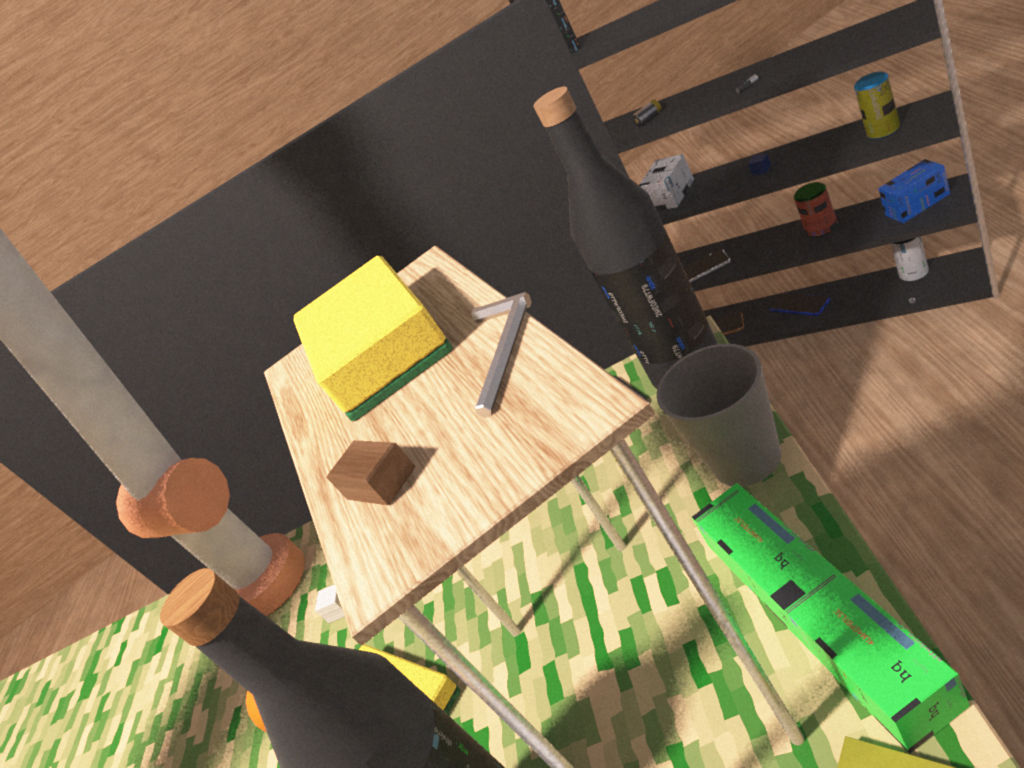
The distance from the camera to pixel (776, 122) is 289.3 centimeters.
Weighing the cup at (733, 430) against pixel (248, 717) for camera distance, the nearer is the cup at (733, 430).
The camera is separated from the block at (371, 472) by 32.3 centimeters.
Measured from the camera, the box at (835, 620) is 47.7 centimeters away.
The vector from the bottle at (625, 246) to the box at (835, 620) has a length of 33.7 centimeters.
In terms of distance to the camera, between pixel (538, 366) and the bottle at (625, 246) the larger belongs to the bottle at (625, 246).
